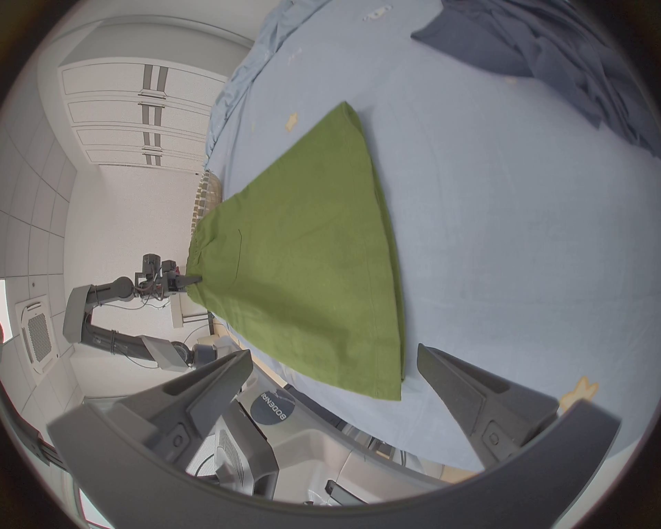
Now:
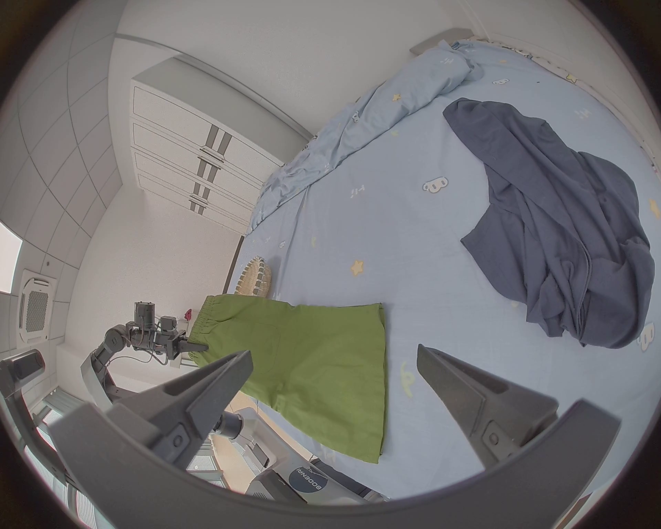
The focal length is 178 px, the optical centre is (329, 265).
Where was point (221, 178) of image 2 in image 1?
[168, 117]
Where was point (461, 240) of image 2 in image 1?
[412, 36]
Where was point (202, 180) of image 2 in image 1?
[150, 127]
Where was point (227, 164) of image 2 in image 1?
[170, 99]
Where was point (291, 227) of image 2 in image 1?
[235, 128]
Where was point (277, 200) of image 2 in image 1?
[223, 112]
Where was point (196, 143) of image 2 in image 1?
[132, 91]
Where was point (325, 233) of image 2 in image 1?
[263, 110]
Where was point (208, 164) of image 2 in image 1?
[150, 107]
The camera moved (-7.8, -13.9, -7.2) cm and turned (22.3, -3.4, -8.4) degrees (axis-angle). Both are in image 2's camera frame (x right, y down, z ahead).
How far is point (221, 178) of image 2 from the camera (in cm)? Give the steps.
Match in image 1: (168, 117)
Lens distortion: too large to triangulate
Depth by eye ~ 148.6 cm
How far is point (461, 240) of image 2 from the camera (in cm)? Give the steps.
Match in image 1: (412, 36)
Lens distortion: too large to triangulate
Depth by eye ~ 23.8 cm
